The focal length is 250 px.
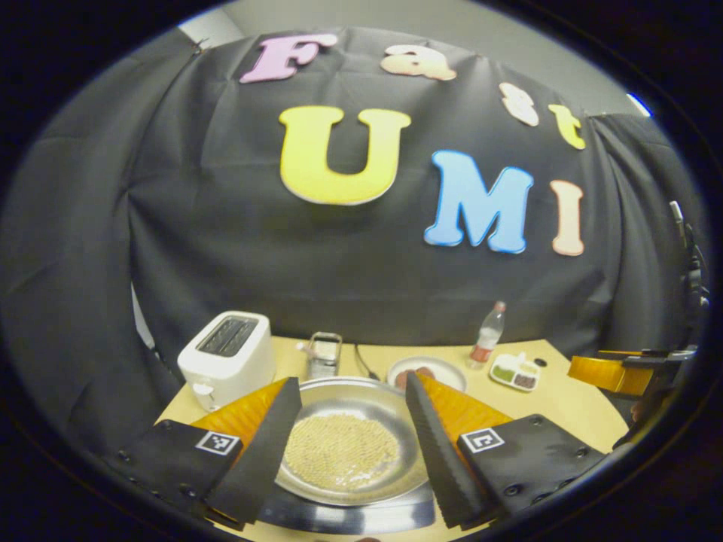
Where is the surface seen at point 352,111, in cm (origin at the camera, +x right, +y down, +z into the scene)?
(-1.7, -47.4, 49.5)

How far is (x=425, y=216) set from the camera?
0.571m

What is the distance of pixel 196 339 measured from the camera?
14.03 inches

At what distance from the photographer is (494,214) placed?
1.883ft

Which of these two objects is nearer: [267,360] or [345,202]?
[267,360]

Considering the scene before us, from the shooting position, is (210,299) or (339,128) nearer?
(339,128)

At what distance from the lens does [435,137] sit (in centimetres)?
52.8

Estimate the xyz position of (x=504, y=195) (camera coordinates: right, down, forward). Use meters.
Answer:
(0.407, -0.242, 0.562)

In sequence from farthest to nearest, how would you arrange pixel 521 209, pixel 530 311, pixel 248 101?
pixel 530 311
pixel 521 209
pixel 248 101

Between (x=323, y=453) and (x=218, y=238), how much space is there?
0.610 m

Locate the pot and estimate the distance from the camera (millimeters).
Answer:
(348,444), 298 millimeters

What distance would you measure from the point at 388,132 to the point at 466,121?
10.18 inches

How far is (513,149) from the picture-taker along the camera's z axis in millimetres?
544

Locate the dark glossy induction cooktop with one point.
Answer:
(348, 518)

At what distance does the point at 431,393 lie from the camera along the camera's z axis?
0.111 meters

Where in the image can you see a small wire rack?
(324, 354)

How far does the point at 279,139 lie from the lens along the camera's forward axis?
486mm

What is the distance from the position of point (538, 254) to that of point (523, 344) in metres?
0.385

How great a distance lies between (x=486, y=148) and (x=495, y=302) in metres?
0.522

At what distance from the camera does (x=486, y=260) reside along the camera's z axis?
607 mm
